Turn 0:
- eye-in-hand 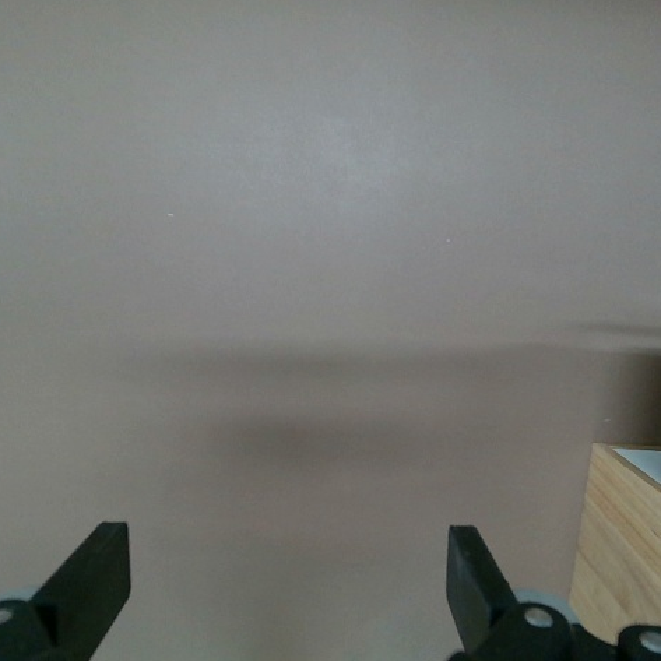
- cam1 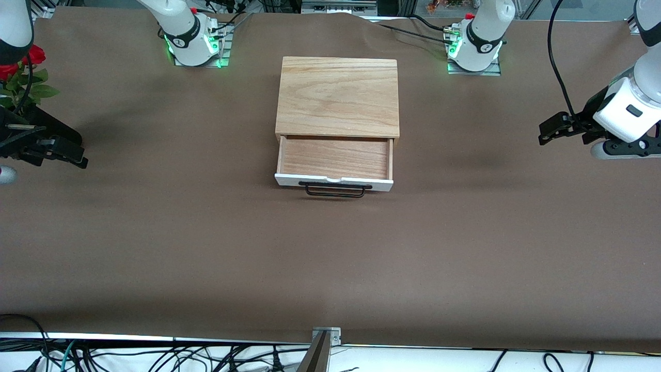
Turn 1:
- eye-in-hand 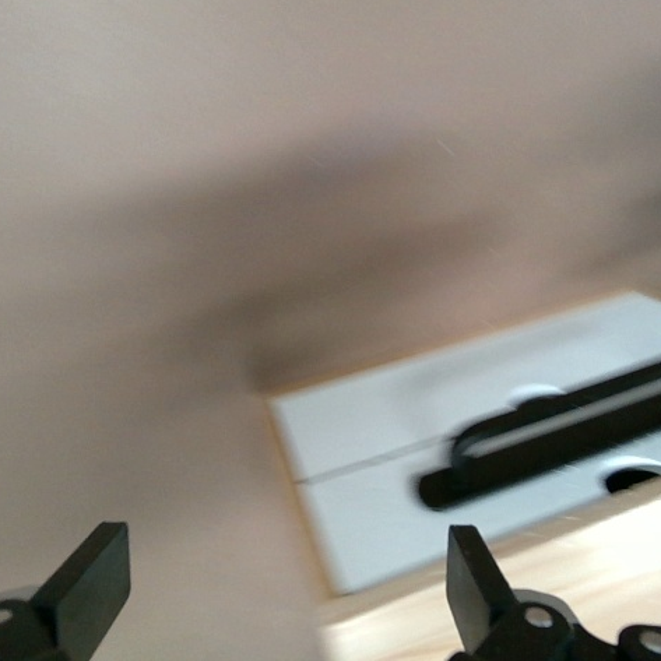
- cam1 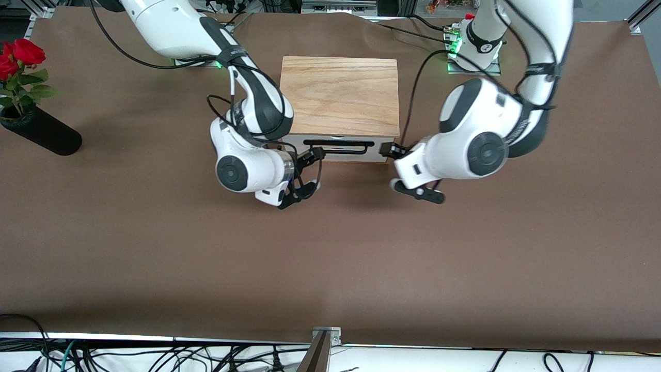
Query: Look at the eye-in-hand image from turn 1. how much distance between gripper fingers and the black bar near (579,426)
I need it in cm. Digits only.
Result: 20.3
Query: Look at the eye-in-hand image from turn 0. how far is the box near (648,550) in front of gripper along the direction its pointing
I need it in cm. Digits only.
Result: 29.0
